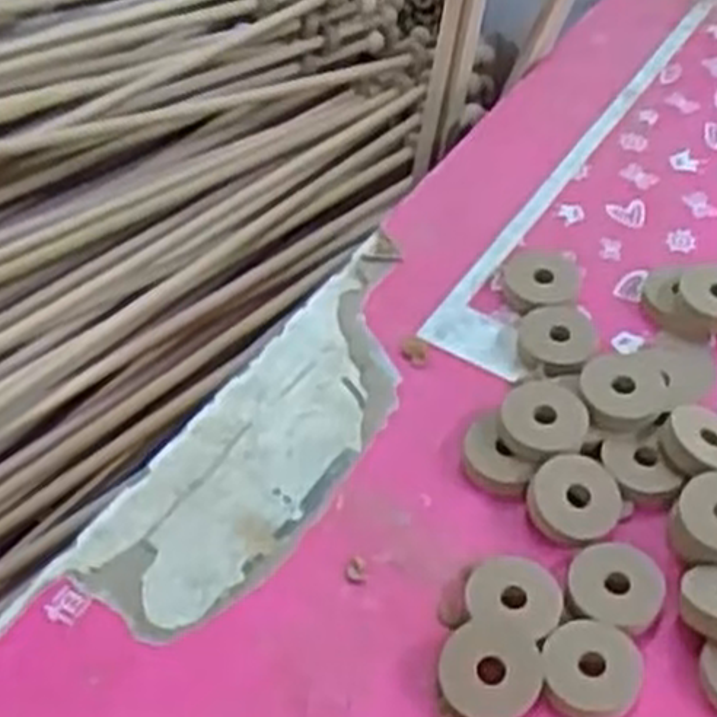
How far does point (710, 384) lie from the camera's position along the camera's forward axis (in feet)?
1.58

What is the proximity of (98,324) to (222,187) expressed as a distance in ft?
0.47

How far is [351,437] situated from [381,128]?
1.489ft

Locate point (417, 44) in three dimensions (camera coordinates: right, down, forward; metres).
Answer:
(0.047, -0.252, 0.928)

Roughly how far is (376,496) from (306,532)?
0.03 metres

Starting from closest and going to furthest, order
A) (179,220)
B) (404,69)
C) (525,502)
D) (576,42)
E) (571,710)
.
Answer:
(571,710) < (525,502) < (576,42) < (179,220) < (404,69)

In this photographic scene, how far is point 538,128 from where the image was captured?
23.41 inches

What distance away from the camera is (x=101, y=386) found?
73.4 centimetres

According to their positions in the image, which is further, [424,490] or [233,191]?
[233,191]

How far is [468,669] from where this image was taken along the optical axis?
39.3cm

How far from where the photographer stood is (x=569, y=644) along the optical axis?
1.317 ft

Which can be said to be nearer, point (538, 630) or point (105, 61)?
point (538, 630)

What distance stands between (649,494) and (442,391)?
9.7cm

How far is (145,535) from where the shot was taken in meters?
0.44

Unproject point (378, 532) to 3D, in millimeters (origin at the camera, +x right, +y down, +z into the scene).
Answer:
(8, 67, 442)

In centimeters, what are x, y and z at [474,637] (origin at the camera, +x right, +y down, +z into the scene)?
(4.0, 9.8, 40.1)

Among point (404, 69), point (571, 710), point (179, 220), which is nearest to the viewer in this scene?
point (571, 710)

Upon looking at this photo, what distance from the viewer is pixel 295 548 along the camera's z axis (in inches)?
17.19

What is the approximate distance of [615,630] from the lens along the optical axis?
15.93 inches

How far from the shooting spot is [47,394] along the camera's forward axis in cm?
72.8

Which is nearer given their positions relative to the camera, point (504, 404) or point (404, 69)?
point (504, 404)

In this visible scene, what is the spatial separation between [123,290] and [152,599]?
1.242 ft

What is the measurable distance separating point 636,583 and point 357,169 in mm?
491
